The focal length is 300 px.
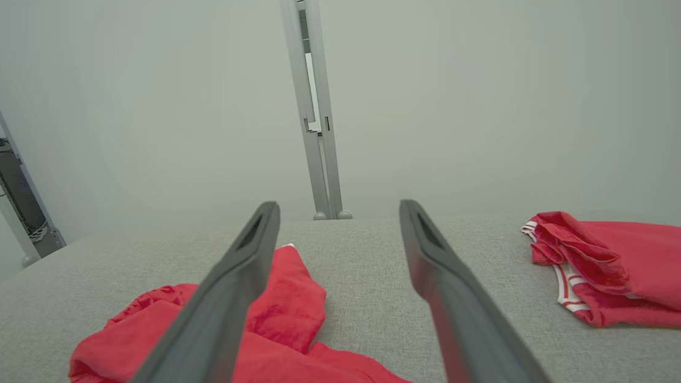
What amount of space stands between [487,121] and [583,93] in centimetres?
19.6

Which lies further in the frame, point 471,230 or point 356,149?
point 356,149

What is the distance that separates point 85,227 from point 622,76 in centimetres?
155.3

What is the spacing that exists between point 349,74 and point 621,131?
2.001ft

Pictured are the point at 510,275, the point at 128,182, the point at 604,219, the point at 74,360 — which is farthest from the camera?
the point at 128,182

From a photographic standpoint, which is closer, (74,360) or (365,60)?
(74,360)

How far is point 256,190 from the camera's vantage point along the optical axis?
2.763ft

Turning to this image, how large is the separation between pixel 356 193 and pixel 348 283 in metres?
0.470

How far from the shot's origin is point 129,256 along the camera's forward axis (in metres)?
0.472

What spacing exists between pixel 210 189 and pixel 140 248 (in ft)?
1.262

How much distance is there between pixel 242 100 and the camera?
2.466ft

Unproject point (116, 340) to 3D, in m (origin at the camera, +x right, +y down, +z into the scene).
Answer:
(-0.165, 0.110, 0.213)

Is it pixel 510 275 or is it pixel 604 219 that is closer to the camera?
pixel 510 275

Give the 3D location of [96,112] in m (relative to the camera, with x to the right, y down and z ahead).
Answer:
(-0.700, -0.228, 0.816)

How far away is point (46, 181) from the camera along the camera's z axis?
0.936 metres

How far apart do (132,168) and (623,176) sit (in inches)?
50.56

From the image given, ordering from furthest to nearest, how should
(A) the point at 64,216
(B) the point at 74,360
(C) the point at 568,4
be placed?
(A) the point at 64,216, (C) the point at 568,4, (B) the point at 74,360

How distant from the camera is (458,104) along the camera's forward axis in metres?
0.685

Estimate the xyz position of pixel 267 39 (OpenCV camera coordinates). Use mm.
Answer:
(-172, -356, 689)

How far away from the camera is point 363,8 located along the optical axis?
0.638 m

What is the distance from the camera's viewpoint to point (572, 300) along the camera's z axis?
0.288 m

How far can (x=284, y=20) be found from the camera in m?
0.668

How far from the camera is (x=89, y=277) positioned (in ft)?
1.390
